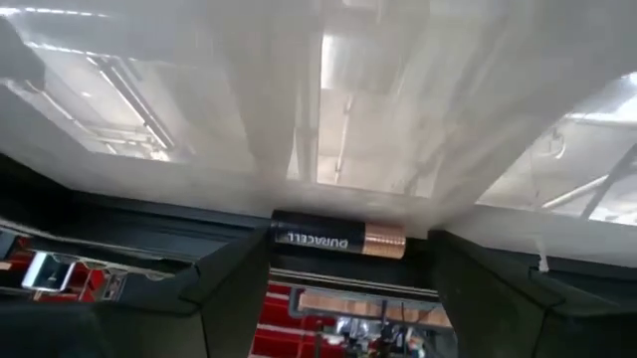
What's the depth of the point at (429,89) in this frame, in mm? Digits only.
46
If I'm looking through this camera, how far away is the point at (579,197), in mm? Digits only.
74
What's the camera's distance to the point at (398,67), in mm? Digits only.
43
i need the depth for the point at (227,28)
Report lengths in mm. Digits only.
40
